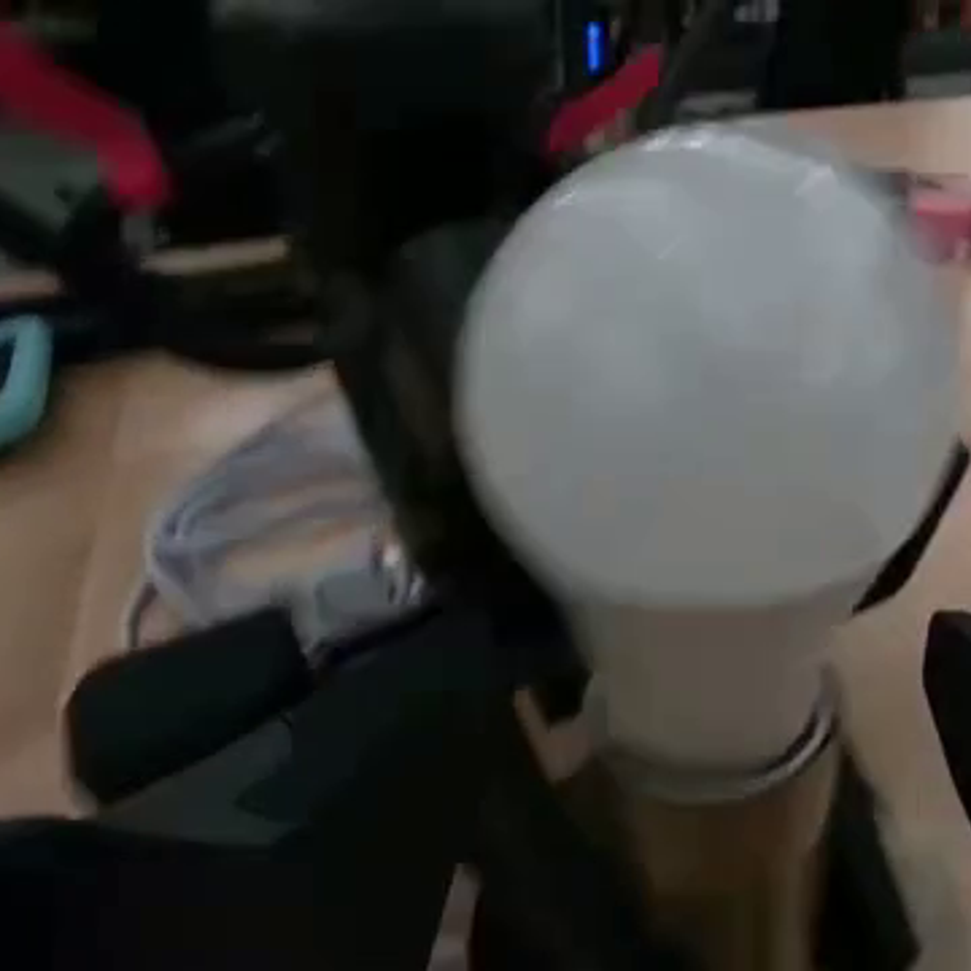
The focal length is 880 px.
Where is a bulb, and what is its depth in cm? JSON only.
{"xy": [708, 419], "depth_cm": 8.5}
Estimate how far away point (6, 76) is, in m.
0.150
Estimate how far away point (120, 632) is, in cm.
27.0
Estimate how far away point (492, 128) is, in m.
0.165
